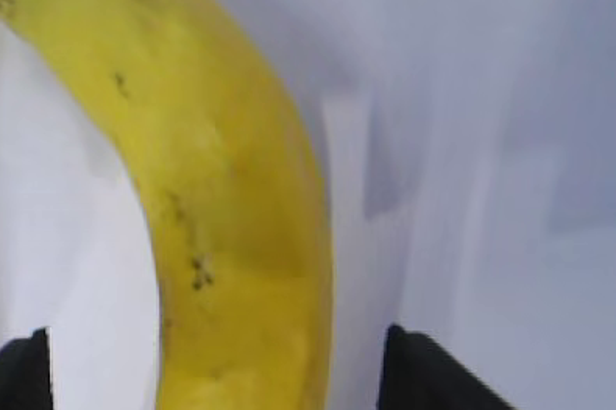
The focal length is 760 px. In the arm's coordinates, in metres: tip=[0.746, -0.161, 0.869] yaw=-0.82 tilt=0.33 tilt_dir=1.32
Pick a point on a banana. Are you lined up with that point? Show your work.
Banana: pixel (223, 301)
Where the gripper would land: (219, 367)
Gap right in the picture ≈ 0.001 m
Gap up in the picture ≈ 0.011 m
Picture right, in the arm's axes = (cos(yaw), sin(yaw)) = (cos(-0.82), sin(-0.82)) = (0.682, -0.731)
Picture up, in the arm's axes = (-sin(yaw), cos(yaw)) = (0.731, 0.682)
Move = gap right · picture right + gap up · picture up = 0.001 · (0.682, -0.731) + 0.011 · (0.731, 0.682) = (0.009, 0.007) m
Target = tip + move = (0.746, -0.161) + (0.009, 0.007) = (0.755, -0.154) m
Distance to move = √(0.009² + 0.007²) = 0.011 m
Lined up (within 0.02 m)? 0.011 < 0.02, so yes
